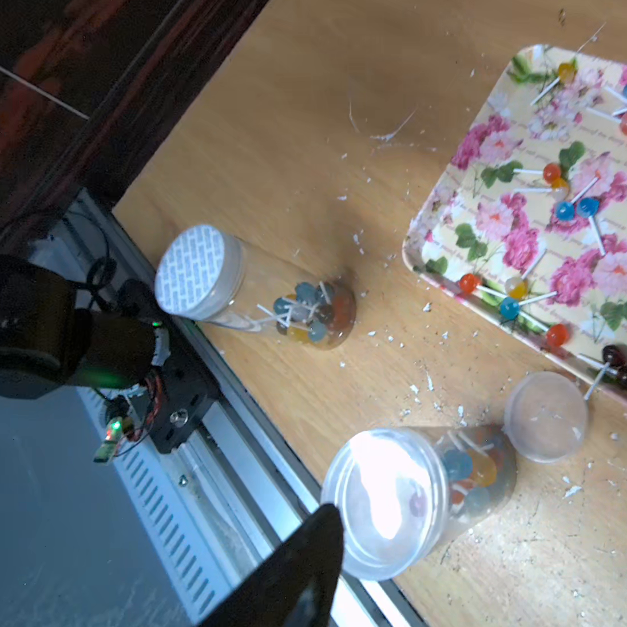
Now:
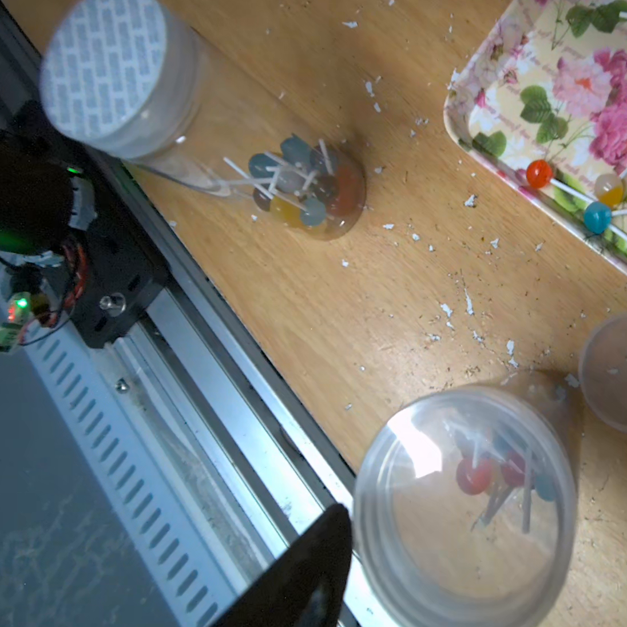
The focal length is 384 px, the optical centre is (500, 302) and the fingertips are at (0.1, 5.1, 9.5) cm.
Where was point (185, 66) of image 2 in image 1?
[234, 261]
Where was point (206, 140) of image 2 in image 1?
[245, 298]
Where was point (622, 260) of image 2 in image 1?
[529, 335]
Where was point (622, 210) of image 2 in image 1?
[527, 300]
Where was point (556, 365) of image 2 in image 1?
[494, 420]
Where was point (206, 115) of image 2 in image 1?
[245, 283]
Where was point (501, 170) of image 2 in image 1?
[443, 284]
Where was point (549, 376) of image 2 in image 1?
[488, 428]
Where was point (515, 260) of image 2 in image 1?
[460, 345]
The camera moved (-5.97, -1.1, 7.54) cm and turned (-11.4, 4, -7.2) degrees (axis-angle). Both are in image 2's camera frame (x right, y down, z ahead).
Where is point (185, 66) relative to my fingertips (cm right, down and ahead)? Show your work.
Same point in image 1: (234, 261)
Lens distortion: small, but non-square pixels can throw off triangulation
Depth ≈ 13.0 cm
Right of the camera ≈ -10.7 cm
Down from the camera ≈ -7.5 cm
From the fingertips = (right, down, depth) - fingertips = (-10.7, -7.5, 13.0) - (0.1, 5.1, 9.5) = (-10.8, -12.6, 3.5) cm
Between the fingers? no
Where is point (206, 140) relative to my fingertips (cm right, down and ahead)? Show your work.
Same point in image 1: (245, 298)
Lens distortion: small, but non-square pixels can throw off triangulation
Depth ≈ 14.9 cm
Right of the camera ≈ -11.5 cm
Down from the camera ≈ -5.9 cm
From the fingertips = (right, down, depth) - fingertips = (-11.5, -5.9, 14.9) - (0.1, 5.1, 9.5) = (-11.6, -11.0, 5.4) cm
Between the fingers? no
